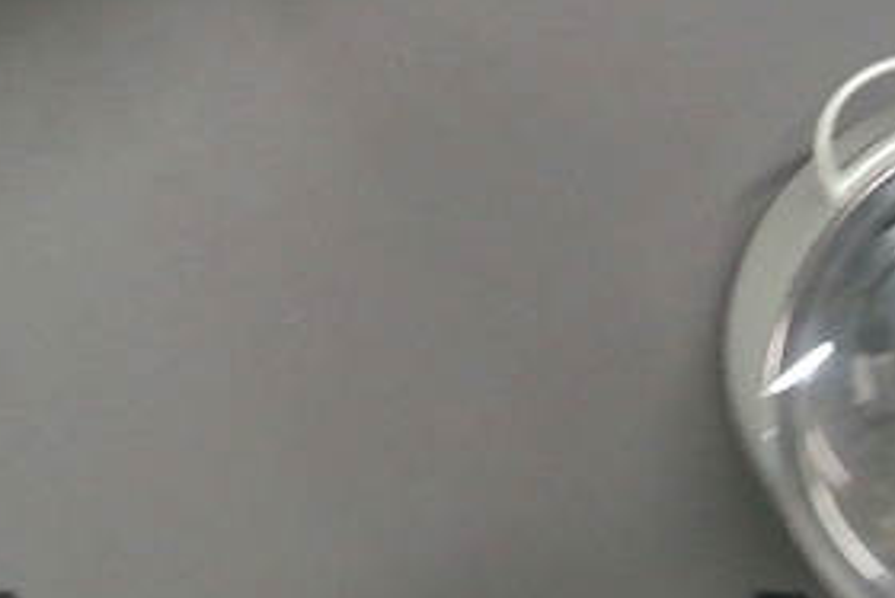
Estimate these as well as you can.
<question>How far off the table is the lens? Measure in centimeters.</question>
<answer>63.0</answer>
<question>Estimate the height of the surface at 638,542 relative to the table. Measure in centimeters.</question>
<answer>0.0</answer>
